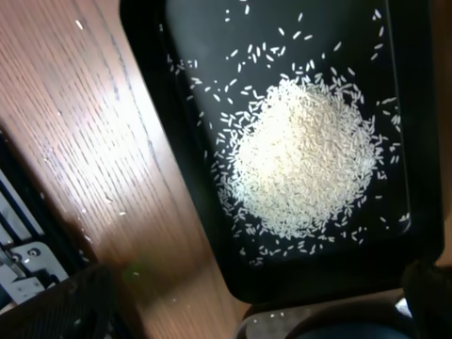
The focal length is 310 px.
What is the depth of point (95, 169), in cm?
27.6
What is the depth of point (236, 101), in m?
0.246
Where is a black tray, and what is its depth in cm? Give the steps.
Location: (178, 29)
Edges: (174, 153), (435, 137)
Span in pixels = √((435 - 174)² + (153 - 137)²) = 261 px
True span ≈ 19.7 cm
Depth = focal length × true span / span in pixels = 310 × 19.7 / 261 = 23.4 cm
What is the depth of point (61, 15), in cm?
22.7
